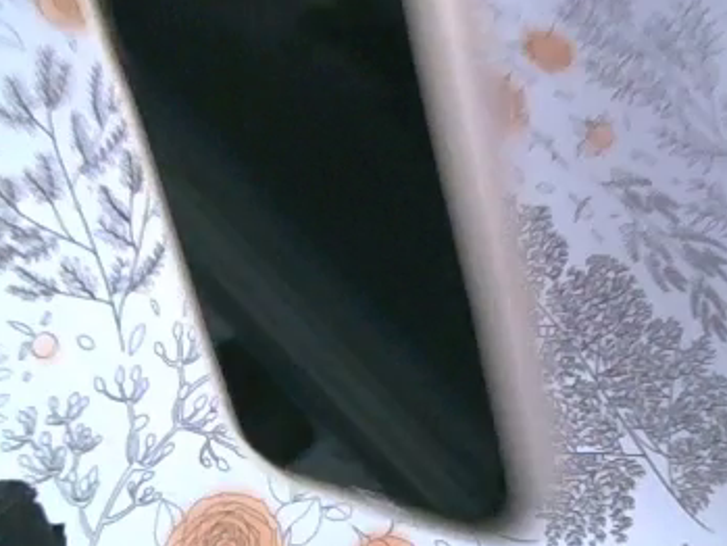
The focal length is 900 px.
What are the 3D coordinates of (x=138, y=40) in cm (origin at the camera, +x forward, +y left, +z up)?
(14.7, 3.6, 3.8)

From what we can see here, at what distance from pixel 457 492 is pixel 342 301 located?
0.037 m

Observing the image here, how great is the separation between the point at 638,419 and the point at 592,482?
0.032 meters

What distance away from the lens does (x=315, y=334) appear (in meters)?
0.152

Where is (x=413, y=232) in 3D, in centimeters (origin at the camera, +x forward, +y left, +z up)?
(13.1, -0.8, 0.6)

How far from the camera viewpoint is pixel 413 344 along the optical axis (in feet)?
0.462

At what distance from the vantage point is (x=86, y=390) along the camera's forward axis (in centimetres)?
33.0

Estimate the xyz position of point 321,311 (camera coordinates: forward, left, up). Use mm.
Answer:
(148, 6, -6)

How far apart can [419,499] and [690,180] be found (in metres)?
0.273

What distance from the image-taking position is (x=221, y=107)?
143mm

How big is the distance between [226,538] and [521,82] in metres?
0.217

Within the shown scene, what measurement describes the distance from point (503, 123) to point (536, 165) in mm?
23

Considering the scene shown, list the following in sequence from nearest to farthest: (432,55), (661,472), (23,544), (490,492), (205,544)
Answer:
(23,544) → (432,55) → (490,492) → (205,544) → (661,472)

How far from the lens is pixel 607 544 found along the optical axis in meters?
0.339

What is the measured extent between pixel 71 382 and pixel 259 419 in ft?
0.573

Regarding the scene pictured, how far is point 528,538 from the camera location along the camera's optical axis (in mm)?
336

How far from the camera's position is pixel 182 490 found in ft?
1.069

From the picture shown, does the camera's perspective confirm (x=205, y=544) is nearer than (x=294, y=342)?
No

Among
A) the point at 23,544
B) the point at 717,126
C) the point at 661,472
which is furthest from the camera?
the point at 717,126

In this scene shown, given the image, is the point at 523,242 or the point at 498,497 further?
the point at 523,242

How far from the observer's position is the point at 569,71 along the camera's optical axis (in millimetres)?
385

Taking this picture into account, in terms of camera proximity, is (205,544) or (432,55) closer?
(432,55)

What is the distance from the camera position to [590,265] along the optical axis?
1.197ft
